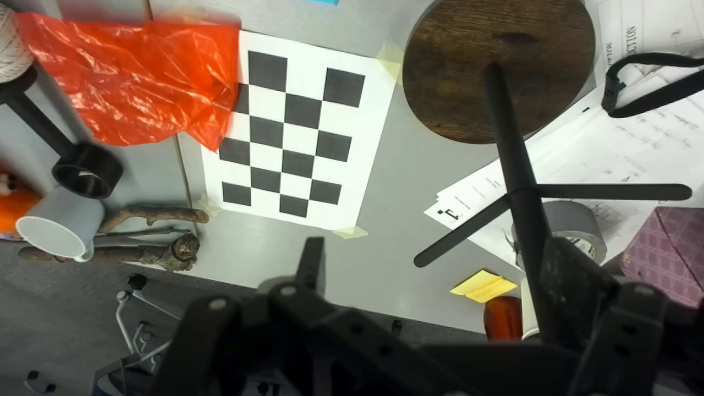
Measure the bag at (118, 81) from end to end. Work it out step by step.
Physical size ≈ 18.6 cm
Edge pixels: (54, 78), (236, 89)
Apparent size = √((236 − 54)² + (89 − 78)²) = 182 px
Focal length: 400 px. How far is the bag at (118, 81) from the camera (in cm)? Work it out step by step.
Distance from the camera = focal length × physical size / apparent size = 400 × 18.6 / 182 = 40.9 cm
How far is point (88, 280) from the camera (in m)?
2.398
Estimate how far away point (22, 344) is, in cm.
324.8
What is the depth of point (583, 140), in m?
0.417
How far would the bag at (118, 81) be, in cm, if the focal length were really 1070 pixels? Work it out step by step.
Distance from the camera = focal length × physical size / apparent size = 1070 × 18.6 / 182 = 109.4 cm
